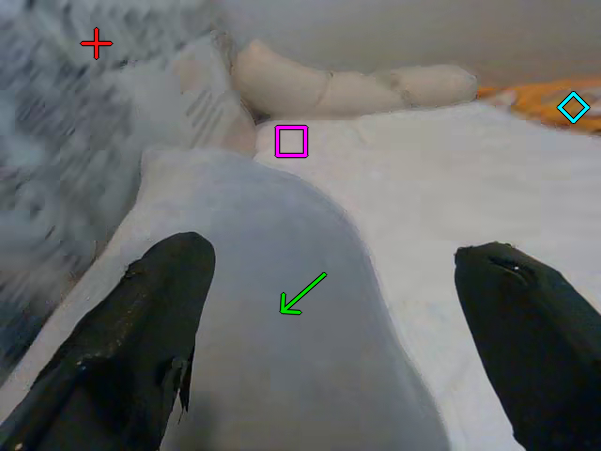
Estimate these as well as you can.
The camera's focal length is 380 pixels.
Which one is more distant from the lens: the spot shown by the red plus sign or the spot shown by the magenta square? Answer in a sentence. The spot shown by the magenta square, it's more distant.
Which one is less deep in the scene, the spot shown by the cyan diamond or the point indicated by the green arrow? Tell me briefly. Closer: the point indicated by the green arrow
